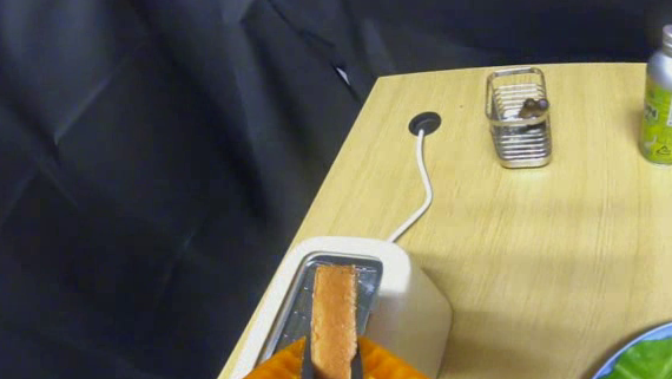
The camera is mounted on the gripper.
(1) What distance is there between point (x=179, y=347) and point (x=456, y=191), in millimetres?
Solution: 694mm.
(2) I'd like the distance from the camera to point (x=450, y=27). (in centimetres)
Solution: 75.2cm.
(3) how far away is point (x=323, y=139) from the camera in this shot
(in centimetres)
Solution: 108.4cm.
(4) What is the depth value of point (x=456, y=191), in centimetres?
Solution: 50.6cm.
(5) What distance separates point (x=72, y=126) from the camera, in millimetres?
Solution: 605mm.
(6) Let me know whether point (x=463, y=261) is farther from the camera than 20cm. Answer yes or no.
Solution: Yes.
